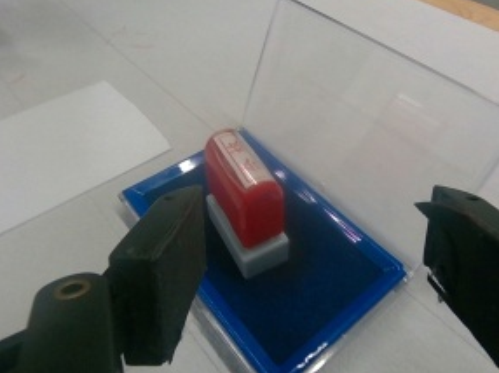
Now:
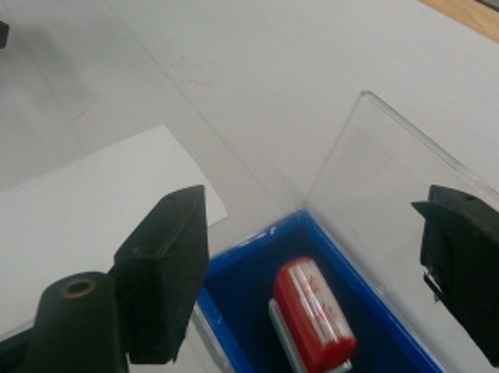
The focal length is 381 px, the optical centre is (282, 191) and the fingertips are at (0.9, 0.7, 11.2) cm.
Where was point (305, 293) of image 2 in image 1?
[229, 152]
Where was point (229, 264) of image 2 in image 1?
[168, 180]
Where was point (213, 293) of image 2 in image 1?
[147, 196]
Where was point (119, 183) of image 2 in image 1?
[60, 131]
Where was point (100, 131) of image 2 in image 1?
[40, 90]
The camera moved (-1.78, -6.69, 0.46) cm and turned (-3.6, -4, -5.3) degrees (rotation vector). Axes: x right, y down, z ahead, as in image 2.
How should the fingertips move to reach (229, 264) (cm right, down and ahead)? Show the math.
Match in image 1: (168, 180)
Lens distortion: small
Without the rotation = (168, 180) rotated by (3.6, 4, 5.3) degrees = (199, 147)
Shift in y = 147 - 264 = -117 px
Pixels from centre = 147 - 191 = -44 px
Depth = (focal length * move down - pixels from centre * move ahead) / shift = (381 * (-6.69) - (-44) * 0.46) / (-117) = (-2548.89 - (-20.24)) / (-117) = -2528.65 / (-117) = 21.6 cm
Right of the camera = (x - centre x) * depth / focal length = (229 - 282) * 21.6 / 381 = -3.0 cm
Down from the camera = (y - centre y) * depth / focal length = (264 - 191) * 21.6 / 381 = 4.1 cm
Offset = (right, down, depth) - fingertips = (-3.0, 4.1, 21.6) - (0.9, 0.7, 11.2) = (-3.9, 3.4, 10.4) cm
Between the fingers? no
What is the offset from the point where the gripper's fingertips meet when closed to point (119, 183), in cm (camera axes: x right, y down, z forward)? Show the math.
Match in image 1: (60, 131)
Lens distortion: small
Without the rotation = (60, 131) rotated by (3.6, 4, 5.3) degrees = (99, 90)
Shift in y = 90 - 183 = -93 px
Pixels from centre = 90 - 191 = -101 px
Depth = (focal length * move down - pixels from centre * move ahead) / shift = (381 * (-6.69) - (-101) * 0.46) / (-93) = (-2548.89 - (-46.46)) / (-93) = -2502.43 / (-93) = 26.9 cm
Right of the camera = (x - centre x) * depth / focal length = (119 - 282) * 26.9 / 381 = -11.5 cm
Down from the camera = (y - centre y) * depth / focal length = (183 - 191) * 26.9 / 381 = -0.6 cm
Offset = (right, down, depth) - fingertips = (-11.5, -0.6, 26.9) - (0.9, 0.7, 11.2) = (-12.4, -1.3, 15.7) cm
Between the fingers? no
